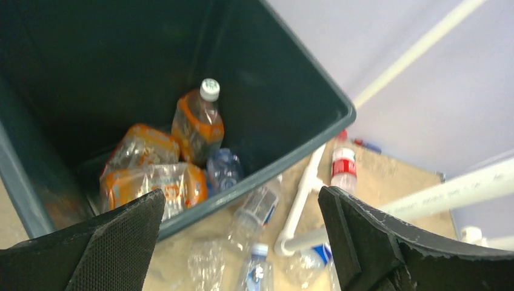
Question: If every pixel's y were replaced by height minus y, which side would the bin at (104, 60) land on, right or left?
Answer: left

Question: If this photo were printed and then turned round through a half circle, which side would the bin at (104, 60) be on, right or left?
Answer: right

